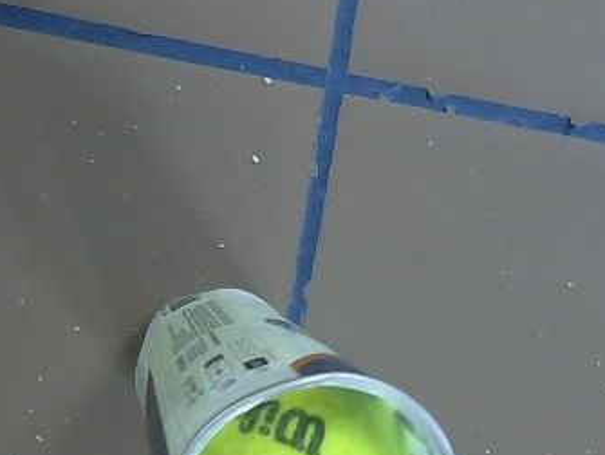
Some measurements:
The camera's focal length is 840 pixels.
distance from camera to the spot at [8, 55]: 37.4 cm.
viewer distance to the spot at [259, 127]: 40.1 cm.
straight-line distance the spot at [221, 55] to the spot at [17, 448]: 20.9 cm.
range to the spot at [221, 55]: 39.5 cm.
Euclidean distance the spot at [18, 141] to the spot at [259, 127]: 11.2 cm.
